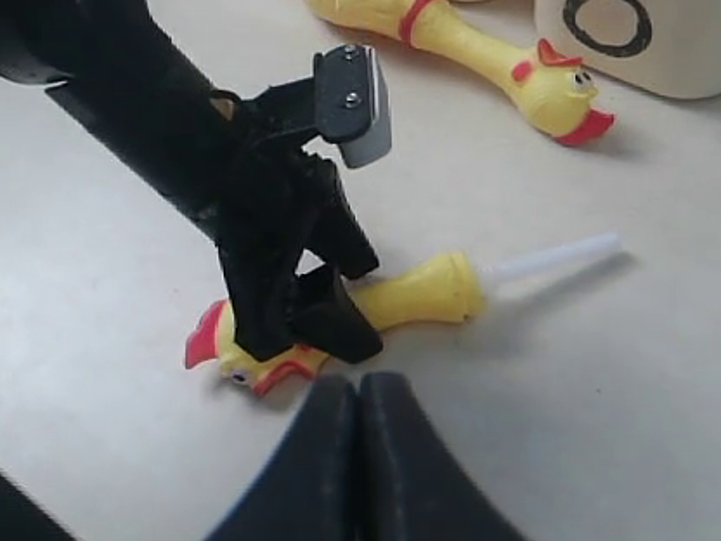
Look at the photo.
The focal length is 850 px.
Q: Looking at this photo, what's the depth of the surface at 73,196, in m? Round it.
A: Approximately 0.59 meters
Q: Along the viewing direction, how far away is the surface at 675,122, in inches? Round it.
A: Approximately 23 inches
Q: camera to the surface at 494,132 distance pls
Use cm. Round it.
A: Approximately 59 centimeters
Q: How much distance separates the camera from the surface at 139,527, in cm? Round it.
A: Approximately 45 centimeters
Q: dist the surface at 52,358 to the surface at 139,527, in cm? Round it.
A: Approximately 12 centimeters
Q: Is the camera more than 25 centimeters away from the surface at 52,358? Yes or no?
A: Yes
